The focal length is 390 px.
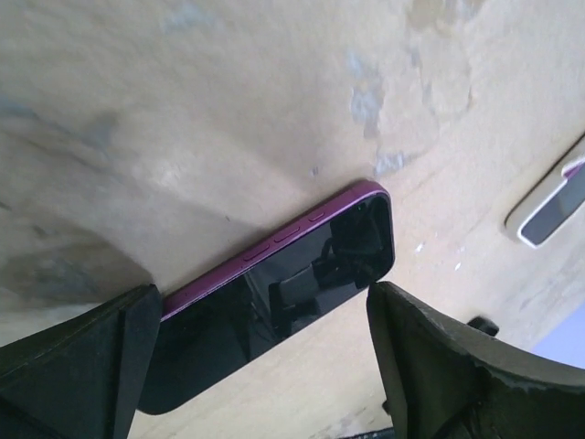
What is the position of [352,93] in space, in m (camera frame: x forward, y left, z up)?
(0.139, -0.021, 0.044)

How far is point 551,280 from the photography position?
1.590 feet

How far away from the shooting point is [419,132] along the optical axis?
0.17m

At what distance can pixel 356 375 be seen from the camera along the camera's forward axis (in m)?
0.33

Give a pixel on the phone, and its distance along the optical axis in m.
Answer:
[284, 293], 0.181 m

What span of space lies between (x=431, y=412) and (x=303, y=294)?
103 millimetres

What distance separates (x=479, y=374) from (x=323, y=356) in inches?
8.38

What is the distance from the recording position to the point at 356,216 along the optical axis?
0.17 meters

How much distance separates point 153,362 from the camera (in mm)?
163

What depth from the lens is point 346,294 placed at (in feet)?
0.68

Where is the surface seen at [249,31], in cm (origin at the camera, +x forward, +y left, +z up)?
(10.7, 1.2, 5.1)

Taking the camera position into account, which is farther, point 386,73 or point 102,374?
point 386,73

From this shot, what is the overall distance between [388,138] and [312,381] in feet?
0.65

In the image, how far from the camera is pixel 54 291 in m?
0.13

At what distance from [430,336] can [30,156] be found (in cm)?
10.7

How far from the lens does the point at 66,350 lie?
82mm

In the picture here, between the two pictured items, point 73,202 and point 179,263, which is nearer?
point 73,202
